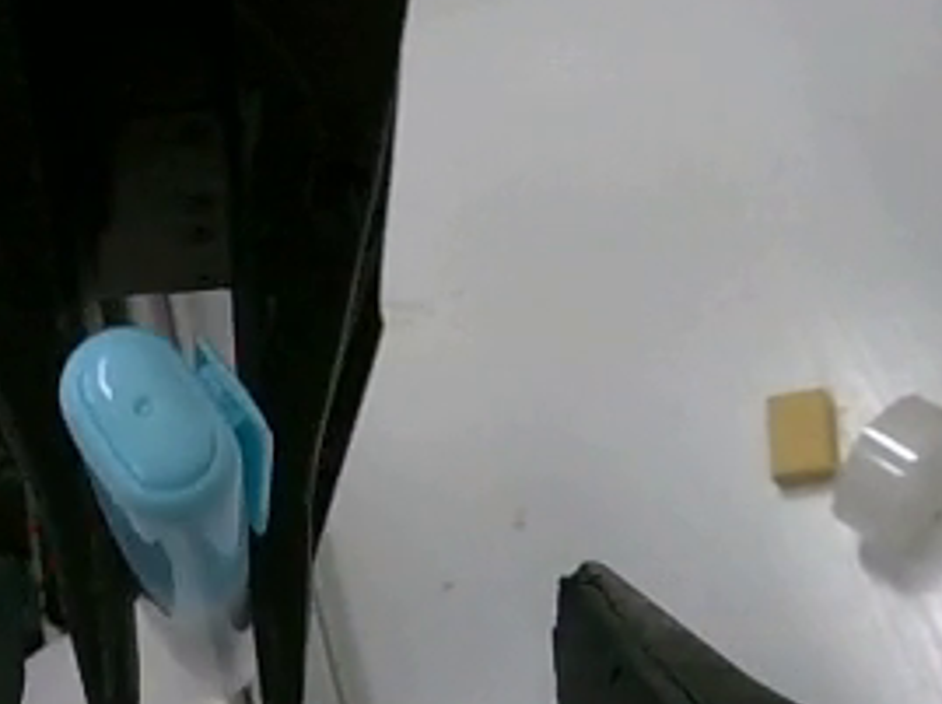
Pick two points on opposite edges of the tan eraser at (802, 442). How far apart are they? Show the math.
Real size ≈ 3.4 cm
Endpoints: (799, 394), (806, 485)
Apparent size = sqrt((806 - 799)^2 + (485 - 394)^2) = 91 px
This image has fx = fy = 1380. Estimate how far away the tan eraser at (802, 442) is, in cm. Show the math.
Distance from the camera = focal length * real size / apparent size = 1380 * 3.4 / 91 = 51.6 cm
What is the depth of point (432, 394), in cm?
60.6
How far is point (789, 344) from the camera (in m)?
0.531
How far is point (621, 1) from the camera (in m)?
0.648
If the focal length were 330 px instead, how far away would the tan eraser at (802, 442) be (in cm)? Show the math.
Distance from the camera = focal length * real size / apparent size = 330 * 3.4 / 91 = 12.3 cm
